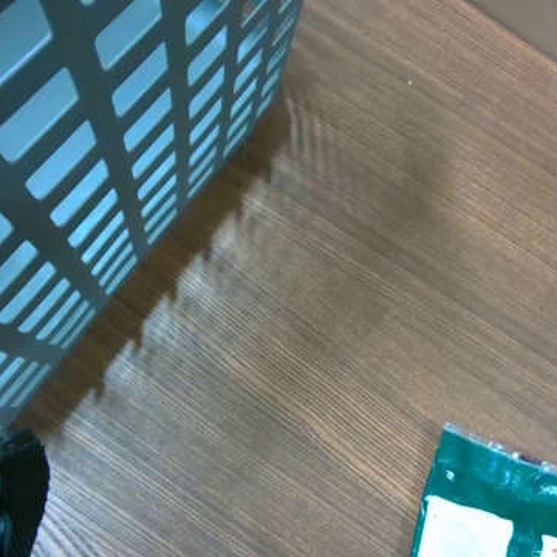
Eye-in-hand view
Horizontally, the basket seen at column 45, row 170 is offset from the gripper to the left.
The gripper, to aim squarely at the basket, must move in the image up.
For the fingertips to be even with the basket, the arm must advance 3 inches.
